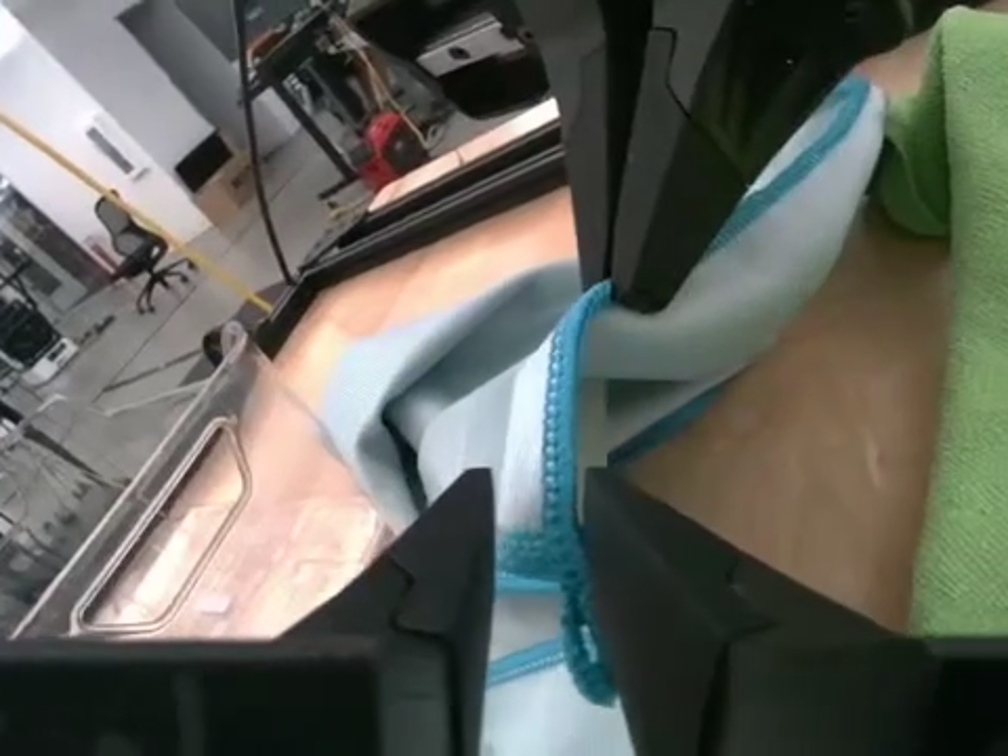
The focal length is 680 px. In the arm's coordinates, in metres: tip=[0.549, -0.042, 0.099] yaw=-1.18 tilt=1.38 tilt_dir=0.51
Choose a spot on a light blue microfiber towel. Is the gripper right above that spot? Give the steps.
Light blue microfiber towel: pixel (536, 385)
Spot straight below the gripper: (545, 510)
Offset right in the picture ≈ 0.005 m
Offset up in the picture ≈ 0.024 m
Picture right, in the arm's axes = (cos(yaw), sin(yaw)) = (cos(-1.18), sin(-1.18)) = (0.381, -0.925)
Picture up, in the arm's axes = (-sin(yaw), cos(yaw)) = (0.925, 0.381)
Move = offset right × picture right + offset up × picture up = 0.005 × (0.381, -0.925) + 0.024 × (0.925, 0.381) = (0.024, 0.005) m
New position = tip + move = (0.549, -0.042) + (0.024, 0.005) = (0.573, -0.037) m
Distance to move = √(0.024² + 0.005²) = 0.025 m
Lined up (within 0.02 m)? 0.025 ≥ 0.02, so no
